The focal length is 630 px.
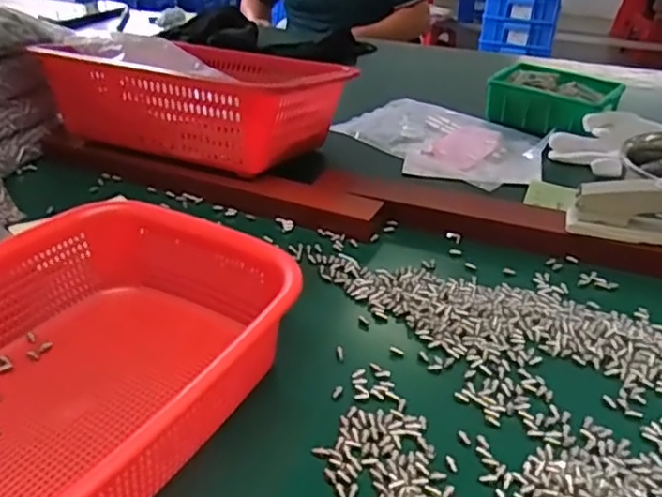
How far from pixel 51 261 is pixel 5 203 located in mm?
171

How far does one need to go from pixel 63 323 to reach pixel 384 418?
243 mm

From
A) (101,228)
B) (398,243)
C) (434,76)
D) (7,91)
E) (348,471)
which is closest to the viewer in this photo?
(348,471)

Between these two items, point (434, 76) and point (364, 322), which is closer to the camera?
point (364, 322)

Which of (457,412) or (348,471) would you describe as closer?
(348,471)

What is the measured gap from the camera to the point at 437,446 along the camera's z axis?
37.8 centimetres

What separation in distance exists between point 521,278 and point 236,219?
26.6 centimetres

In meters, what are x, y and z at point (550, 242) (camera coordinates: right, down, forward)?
(0.192, -0.005, 0.554)

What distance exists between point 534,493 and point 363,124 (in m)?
0.523

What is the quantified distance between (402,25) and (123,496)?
1.649 m

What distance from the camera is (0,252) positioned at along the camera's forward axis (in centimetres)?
42.6

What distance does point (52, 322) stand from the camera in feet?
1.516

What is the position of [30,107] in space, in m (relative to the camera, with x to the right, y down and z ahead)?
(-0.316, -0.148, 0.667)

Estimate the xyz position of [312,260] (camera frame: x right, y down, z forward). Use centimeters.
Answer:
(-1.6, 1.0, 54.3)

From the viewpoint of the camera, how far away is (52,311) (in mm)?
465

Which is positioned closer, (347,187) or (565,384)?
(565,384)

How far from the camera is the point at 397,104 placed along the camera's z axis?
84.3 cm

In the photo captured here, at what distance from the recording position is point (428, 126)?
2.532ft

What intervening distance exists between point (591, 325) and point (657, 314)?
6.0 centimetres

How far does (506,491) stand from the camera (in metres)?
0.351

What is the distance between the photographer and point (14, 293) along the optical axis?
43.6cm

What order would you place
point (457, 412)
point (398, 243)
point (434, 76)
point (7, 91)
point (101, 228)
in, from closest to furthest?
point (457, 412)
point (101, 228)
point (398, 243)
point (7, 91)
point (434, 76)

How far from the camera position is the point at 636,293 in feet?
1.670
